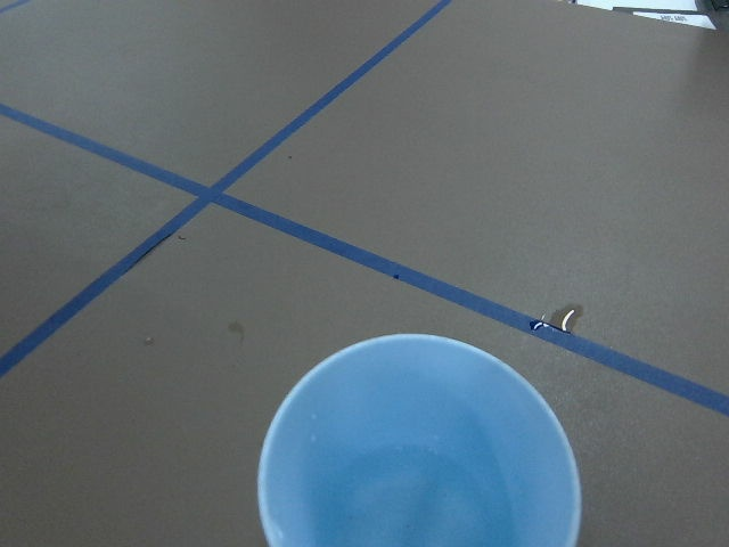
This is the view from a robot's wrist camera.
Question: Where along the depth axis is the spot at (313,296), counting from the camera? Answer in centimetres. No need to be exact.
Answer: 28 cm.

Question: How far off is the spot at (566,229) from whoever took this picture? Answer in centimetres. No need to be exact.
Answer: 30 cm.

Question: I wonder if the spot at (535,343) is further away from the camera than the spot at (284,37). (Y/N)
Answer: N.

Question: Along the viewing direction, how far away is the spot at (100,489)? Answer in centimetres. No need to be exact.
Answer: 21 cm.

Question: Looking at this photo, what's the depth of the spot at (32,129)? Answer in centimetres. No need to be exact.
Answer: 39 cm.

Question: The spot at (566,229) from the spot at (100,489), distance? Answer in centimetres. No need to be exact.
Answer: 27 cm.

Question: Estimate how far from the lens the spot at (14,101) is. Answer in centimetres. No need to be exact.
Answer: 42 cm.

